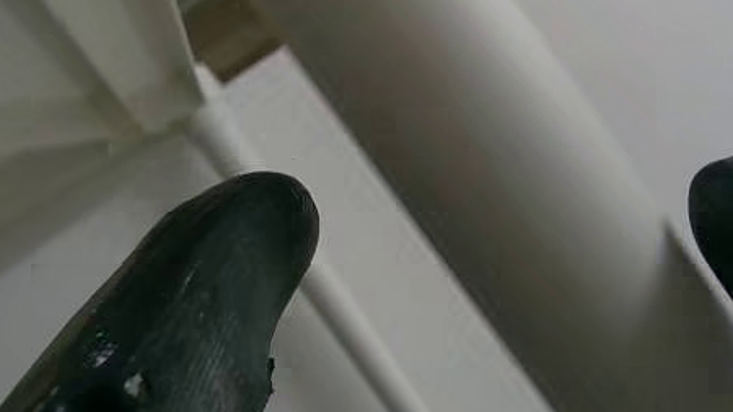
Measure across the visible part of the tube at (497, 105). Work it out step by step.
Actual size ≈ 2.7 cm
Edges: (388, 183), (557, 63)
Size in pixels = √((557 - 388)² + (183 - 63)²) = 207 px
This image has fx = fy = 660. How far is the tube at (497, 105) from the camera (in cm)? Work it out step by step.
Depth = focal length × actual size / size in pixels = 660 × 2.7 / 207 = 8.6 cm
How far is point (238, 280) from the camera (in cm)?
7.3
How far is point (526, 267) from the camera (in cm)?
7.8
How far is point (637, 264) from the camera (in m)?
0.08
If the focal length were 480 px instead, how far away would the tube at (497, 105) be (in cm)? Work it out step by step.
Depth = focal length × actual size / size in pixels = 480 × 2.7 / 207 = 6.3 cm
